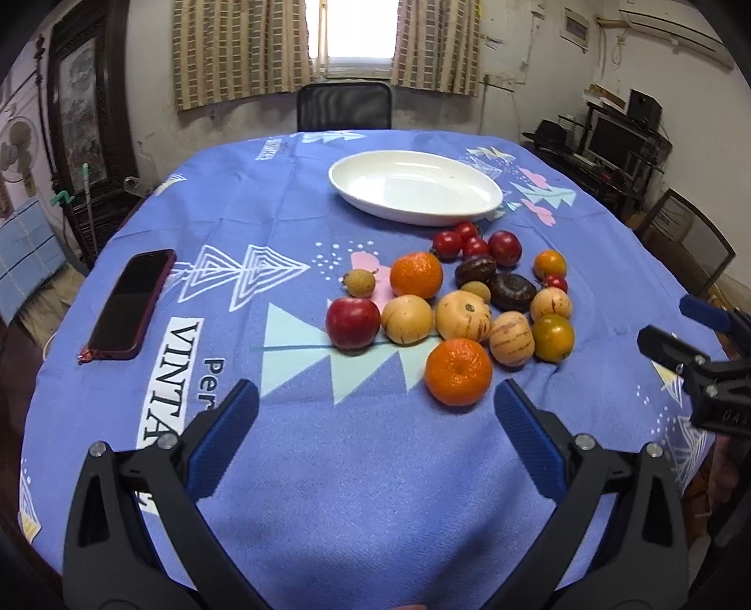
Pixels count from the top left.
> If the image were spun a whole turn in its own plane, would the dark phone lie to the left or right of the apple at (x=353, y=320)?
Left
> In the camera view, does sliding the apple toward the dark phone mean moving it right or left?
Left
